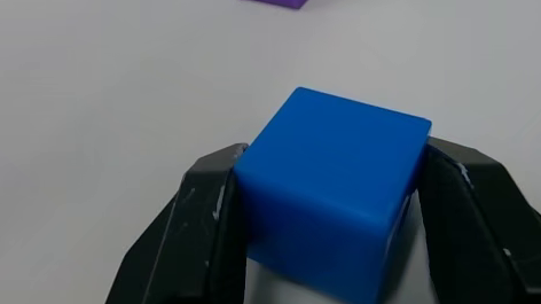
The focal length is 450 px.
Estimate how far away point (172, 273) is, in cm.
6.0
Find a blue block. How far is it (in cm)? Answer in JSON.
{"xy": [335, 188], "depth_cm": 7.6}
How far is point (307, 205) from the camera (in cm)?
7.5
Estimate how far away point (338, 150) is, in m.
0.083
